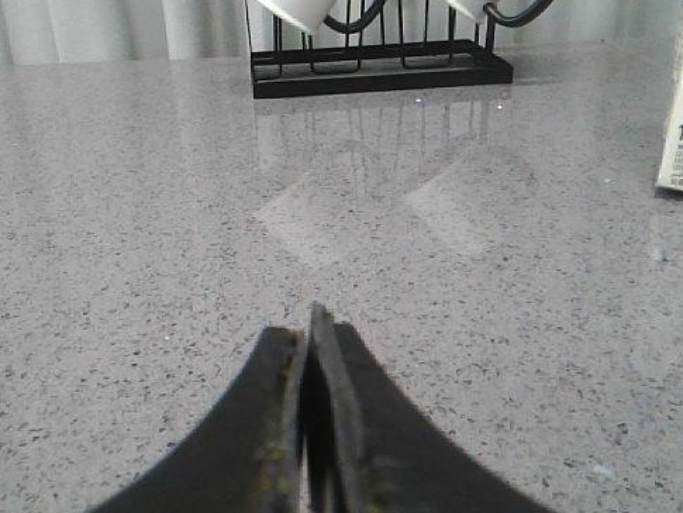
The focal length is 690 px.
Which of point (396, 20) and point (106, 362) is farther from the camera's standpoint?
point (396, 20)

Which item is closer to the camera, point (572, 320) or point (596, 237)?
point (572, 320)

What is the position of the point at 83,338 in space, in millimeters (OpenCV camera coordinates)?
(-101, 32, 270)

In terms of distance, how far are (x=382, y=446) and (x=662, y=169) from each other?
13.26 inches

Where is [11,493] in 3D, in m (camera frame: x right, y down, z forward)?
(-0.096, 0.069, 0.202)

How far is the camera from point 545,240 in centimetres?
33.5

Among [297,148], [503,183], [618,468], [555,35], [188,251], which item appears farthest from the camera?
[555,35]

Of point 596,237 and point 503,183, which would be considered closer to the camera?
point 596,237

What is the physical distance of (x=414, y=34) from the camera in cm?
72.6

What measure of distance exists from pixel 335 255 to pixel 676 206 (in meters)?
0.180

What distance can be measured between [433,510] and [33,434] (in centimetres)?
19.3

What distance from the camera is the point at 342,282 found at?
0.305 metres

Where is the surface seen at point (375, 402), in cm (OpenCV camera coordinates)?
(0.4, 1.9, 9.1)

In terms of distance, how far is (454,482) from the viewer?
0.241ft

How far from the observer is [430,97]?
0.563 meters

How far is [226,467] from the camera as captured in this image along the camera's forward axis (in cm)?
7.4

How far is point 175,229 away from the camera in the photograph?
0.356m

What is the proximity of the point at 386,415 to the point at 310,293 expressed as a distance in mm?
210

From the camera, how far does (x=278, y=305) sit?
0.950 ft

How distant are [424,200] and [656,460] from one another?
0.197m

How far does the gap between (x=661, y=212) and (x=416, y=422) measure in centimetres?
31.6

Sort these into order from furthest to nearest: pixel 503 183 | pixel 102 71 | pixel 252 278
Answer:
pixel 102 71 > pixel 503 183 > pixel 252 278

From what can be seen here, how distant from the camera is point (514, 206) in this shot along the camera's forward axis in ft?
1.216
